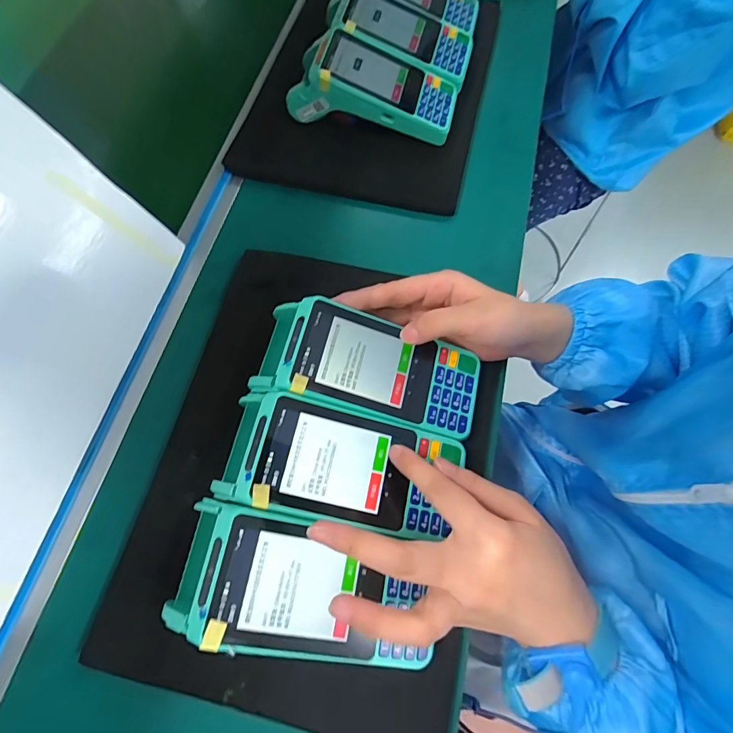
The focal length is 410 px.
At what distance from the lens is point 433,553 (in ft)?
0.699

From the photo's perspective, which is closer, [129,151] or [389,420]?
[389,420]

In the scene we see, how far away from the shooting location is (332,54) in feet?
1.325

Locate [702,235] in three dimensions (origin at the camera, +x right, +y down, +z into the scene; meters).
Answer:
(1.136, -0.440, 1.393)

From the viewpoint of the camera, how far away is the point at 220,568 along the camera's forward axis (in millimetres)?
240

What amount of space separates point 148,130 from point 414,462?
1227mm

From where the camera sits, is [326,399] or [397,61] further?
[397,61]

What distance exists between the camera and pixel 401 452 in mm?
262

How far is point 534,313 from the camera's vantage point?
1.031 feet

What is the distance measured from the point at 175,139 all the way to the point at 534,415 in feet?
3.817

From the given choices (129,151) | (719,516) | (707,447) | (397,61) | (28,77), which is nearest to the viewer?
(719,516)

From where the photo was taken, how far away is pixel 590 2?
53.6cm

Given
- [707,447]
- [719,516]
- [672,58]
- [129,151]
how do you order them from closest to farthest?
[719,516]
[707,447]
[672,58]
[129,151]

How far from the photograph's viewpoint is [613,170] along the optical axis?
683mm

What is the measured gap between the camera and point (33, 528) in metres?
0.303

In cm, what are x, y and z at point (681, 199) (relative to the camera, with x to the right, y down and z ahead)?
(98.6, -52.2, 129.3)

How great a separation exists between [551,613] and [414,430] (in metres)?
0.132

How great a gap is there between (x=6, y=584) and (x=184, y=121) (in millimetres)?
1142

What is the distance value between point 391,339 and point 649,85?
20.69 inches

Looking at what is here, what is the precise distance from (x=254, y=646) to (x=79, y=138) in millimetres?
1285

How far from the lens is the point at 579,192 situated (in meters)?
0.740

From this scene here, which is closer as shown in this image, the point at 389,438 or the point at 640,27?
the point at 389,438

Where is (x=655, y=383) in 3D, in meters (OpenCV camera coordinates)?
(0.269, 0.016, 0.385)
